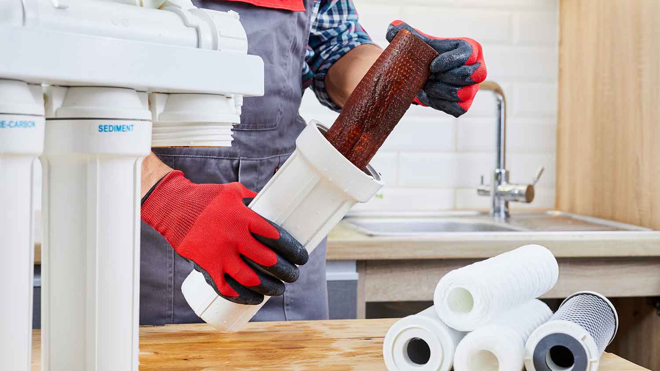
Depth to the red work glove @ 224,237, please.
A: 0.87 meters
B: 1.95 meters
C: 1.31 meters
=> C: 1.31 meters
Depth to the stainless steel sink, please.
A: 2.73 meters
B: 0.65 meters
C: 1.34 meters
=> A: 2.73 meters
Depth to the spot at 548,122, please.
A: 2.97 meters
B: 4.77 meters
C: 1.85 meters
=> A: 2.97 meters
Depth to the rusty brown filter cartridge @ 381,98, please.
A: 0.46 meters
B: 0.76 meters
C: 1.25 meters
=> C: 1.25 meters
